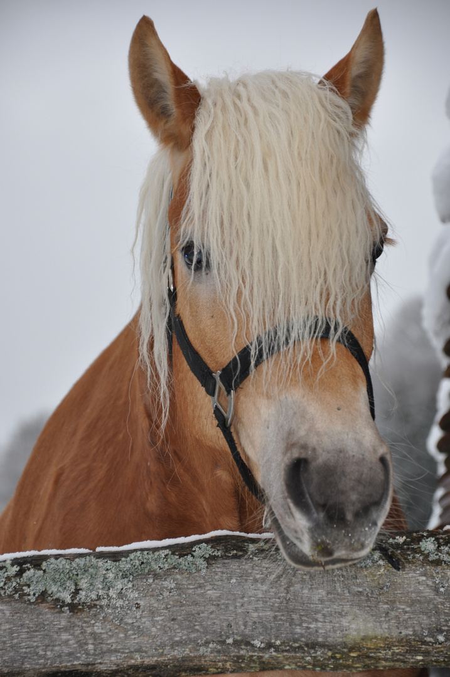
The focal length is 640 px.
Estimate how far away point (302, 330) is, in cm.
64.0
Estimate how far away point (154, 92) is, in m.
0.767
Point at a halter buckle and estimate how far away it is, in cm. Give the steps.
Position in the image: (228, 397)
Opposite edges: (215, 373), (229, 426)
Apparent size = √((229 - 215)² + (426 - 373)²) = 55 px
Actual size ≈ 6.0 cm
Depth = focal length × actual size / apparent size = 640 × 6.0 / 55 = 69.8 cm
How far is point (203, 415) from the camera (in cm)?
77.7
